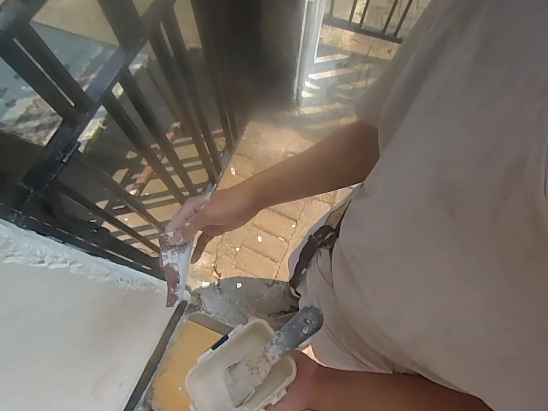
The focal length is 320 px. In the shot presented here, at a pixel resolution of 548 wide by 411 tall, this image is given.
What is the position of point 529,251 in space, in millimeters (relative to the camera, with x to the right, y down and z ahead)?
(149, 27, 186)

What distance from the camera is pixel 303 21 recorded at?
3.871ft

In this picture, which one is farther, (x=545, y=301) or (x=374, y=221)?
(x=374, y=221)

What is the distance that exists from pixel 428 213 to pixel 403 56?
0.175m

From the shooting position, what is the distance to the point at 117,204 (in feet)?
5.008

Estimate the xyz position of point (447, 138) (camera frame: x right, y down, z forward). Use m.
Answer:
(0.131, -0.051, 0.238)

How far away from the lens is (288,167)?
0.457 meters

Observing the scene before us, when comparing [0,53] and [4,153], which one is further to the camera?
[4,153]

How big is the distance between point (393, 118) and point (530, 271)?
17.6cm

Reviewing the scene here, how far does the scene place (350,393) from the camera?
1.440ft

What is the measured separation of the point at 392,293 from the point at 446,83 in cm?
19.8

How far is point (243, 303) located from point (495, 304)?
4.235 feet

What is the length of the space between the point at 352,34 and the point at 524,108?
6.013ft

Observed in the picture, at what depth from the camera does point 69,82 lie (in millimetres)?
559

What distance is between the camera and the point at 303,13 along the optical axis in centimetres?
114.8

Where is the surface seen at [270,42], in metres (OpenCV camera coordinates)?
(-0.015, -0.636, 1.218)

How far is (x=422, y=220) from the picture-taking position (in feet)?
0.845

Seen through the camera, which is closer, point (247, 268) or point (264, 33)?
point (264, 33)

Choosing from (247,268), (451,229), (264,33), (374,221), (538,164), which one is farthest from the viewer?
(247,268)

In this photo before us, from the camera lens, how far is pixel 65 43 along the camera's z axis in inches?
49.89

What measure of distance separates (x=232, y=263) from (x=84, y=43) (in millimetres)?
1115

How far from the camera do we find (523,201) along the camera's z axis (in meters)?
0.187

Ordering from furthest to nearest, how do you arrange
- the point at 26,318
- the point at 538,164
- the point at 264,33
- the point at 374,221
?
1. the point at 264,33
2. the point at 26,318
3. the point at 374,221
4. the point at 538,164
